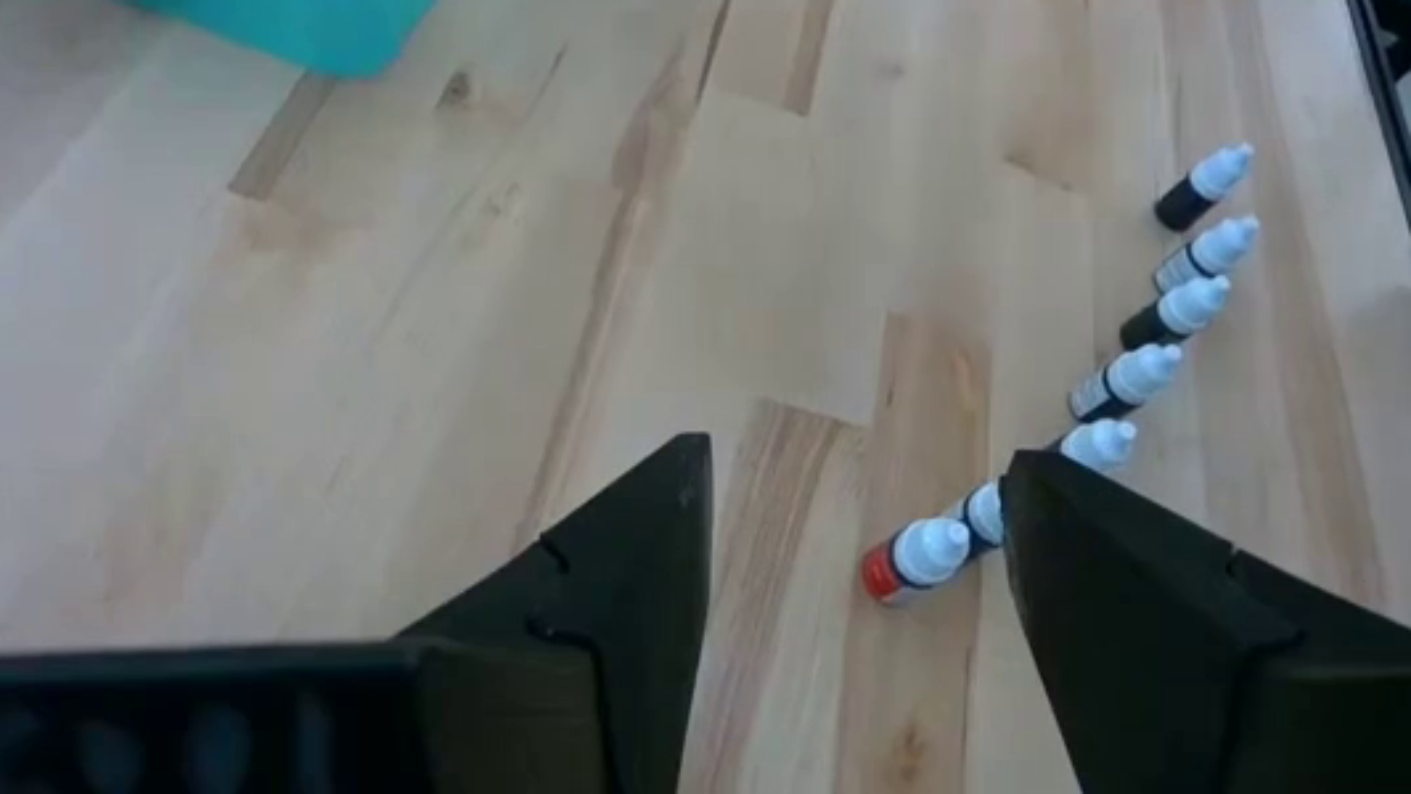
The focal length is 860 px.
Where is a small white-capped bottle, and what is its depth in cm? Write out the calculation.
Position in the image: (1200, 189)
Edge pixels: (1163, 220), (1250, 147)
Size in pixels = sqrt((1250 - 1163)^2 + (220 - 147)^2) = 114 px
Physical size ≈ 4.5 cm
Depth = focal length * physical size / size in pixels = 860 * 4.5 / 114 = 33.9 cm
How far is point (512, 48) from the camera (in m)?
0.32
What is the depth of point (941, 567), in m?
0.24
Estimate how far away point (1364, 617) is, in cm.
6.5
